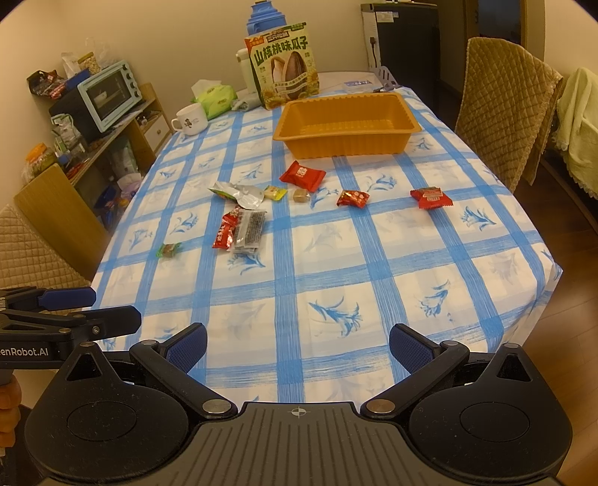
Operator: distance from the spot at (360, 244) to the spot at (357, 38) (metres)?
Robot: approximately 1.367 metres
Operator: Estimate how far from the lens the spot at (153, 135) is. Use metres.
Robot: approximately 1.293 metres
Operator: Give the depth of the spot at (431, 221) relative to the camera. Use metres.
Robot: approximately 0.379 metres
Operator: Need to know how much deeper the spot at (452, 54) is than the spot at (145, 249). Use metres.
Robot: approximately 1.607 metres
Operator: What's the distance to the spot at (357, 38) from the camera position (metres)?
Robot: approximately 1.106 metres
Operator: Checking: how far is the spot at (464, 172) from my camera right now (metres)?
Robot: approximately 0.433 metres
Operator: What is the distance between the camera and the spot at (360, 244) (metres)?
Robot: approximately 0.378 metres
